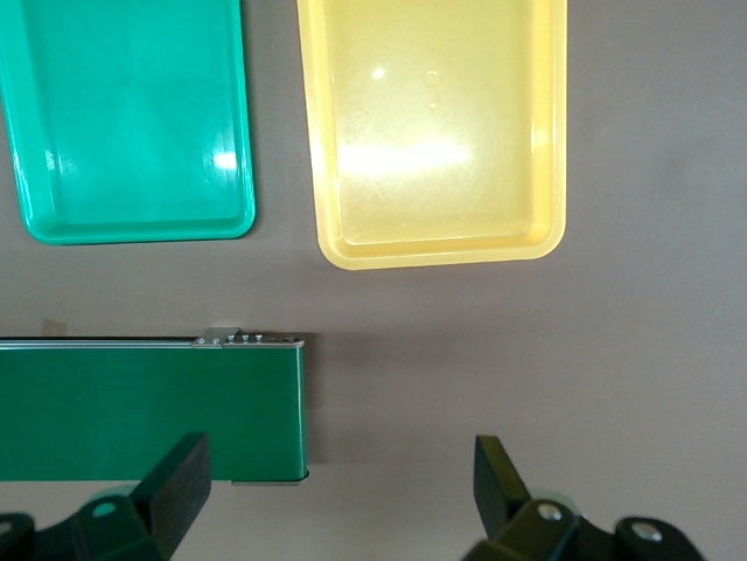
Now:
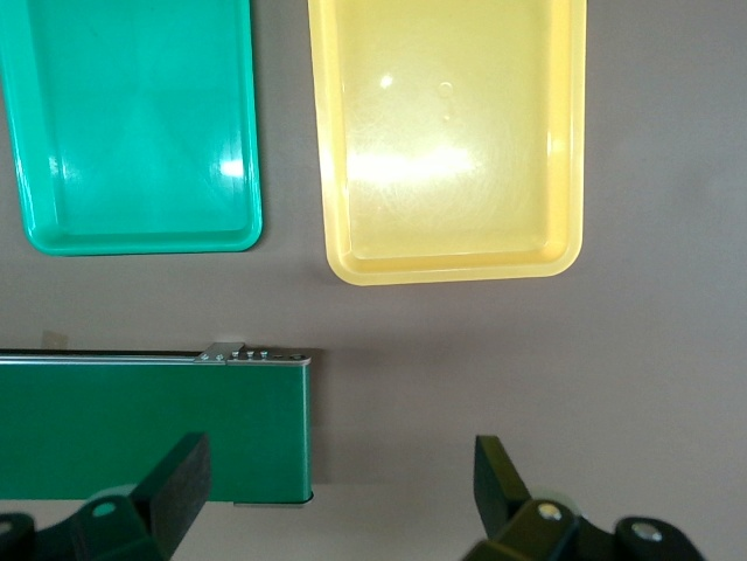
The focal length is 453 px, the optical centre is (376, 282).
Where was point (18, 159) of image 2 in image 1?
[14, 151]
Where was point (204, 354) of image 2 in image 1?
[201, 339]
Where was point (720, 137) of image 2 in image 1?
[698, 122]
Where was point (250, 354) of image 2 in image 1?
[245, 338]
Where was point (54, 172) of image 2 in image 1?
[50, 163]
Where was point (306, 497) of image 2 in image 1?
[302, 475]
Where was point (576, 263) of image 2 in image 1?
[560, 245]
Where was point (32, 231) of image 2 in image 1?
[29, 221]
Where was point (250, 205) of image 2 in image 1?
[243, 193]
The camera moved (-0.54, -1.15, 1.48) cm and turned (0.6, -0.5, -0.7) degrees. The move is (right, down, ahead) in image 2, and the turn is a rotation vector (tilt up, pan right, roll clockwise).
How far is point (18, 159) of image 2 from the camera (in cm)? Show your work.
Match in image 1: (14, 151)
Lens distortion: small
Corrected for the turn = (14, 151) rotated by (-0.6, 0.5, 0.7) degrees = (23, 153)
Disparity in y = 153 − 159 = -6 px, too small to triangulate
Depth by eye ≈ 46.1 cm
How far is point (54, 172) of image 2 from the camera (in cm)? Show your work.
Match in image 1: (50, 163)
Lens distortion: small
Corrected for the turn = (50, 163) rotated by (-0.6, 0.5, 0.7) degrees = (58, 165)
Disparity in y = 165 − 172 = -7 px, too small to triangulate
Depth by eye ≈ 48.4 cm
